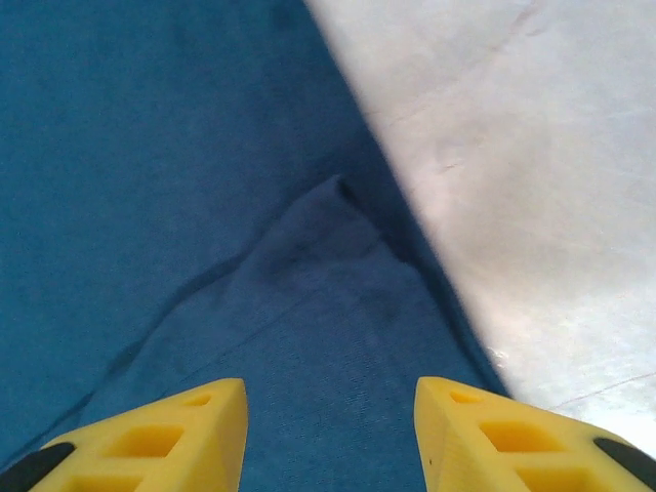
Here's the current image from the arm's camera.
up or down in the picture so the gripper points at the cloth located at [167, 125]
=> Up.
In this picture, the cloth located at [167, 125] is left of the gripper or right?
=> Left.
How far should I advance the hand so its fingertips are level with the cloth located at [167, 125]? No need to be exact.
=> 74 millimetres.
